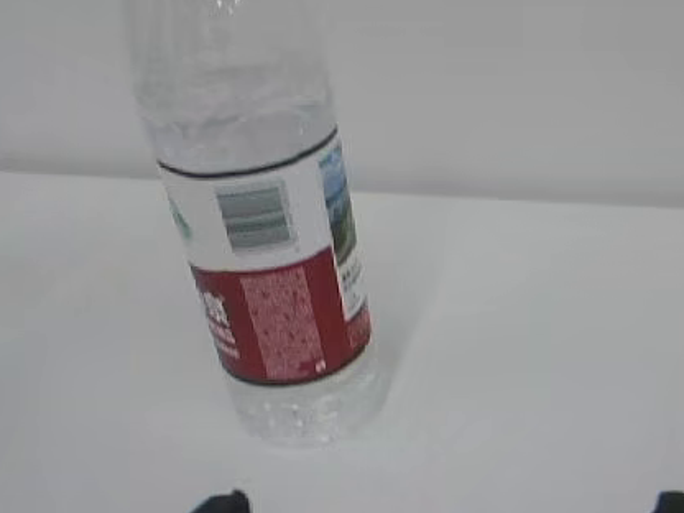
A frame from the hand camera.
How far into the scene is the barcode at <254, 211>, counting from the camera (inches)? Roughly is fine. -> 10 inches
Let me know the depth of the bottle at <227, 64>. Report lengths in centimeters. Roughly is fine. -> 25 centimeters
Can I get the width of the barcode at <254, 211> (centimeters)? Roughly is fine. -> 2 centimeters
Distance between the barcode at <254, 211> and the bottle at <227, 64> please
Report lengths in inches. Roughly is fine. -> 2 inches
